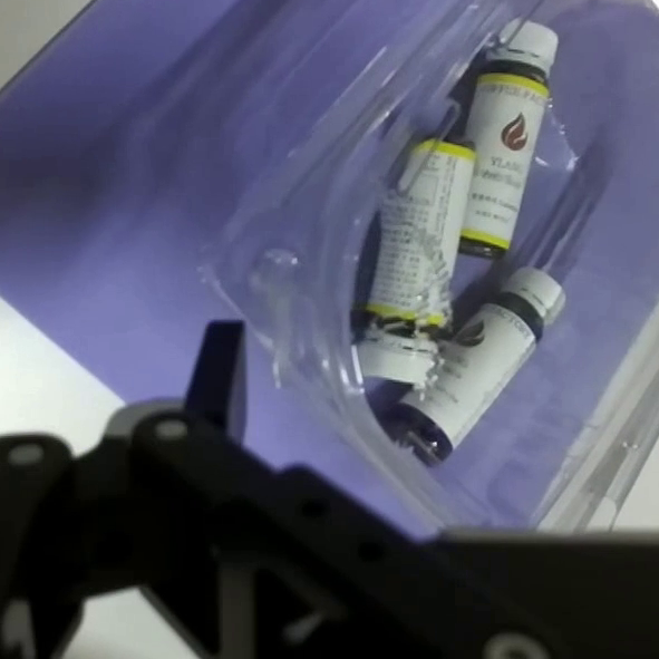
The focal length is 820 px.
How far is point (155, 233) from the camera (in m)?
0.23
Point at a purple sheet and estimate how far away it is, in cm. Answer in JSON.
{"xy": [51, 214], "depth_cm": 21.1}
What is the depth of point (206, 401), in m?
0.13
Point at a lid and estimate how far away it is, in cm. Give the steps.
Position in the image: (527, 38)
Opposite edges: (500, 38), (557, 50)
Size in the image = √((557 - 500)² + (50 - 38)²) = 58 px
Real size ≈ 2.0 cm
Distance = focal length · real size / size in the image = 820 · 2.0 / 58 = 28.3 cm
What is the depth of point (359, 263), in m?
0.27
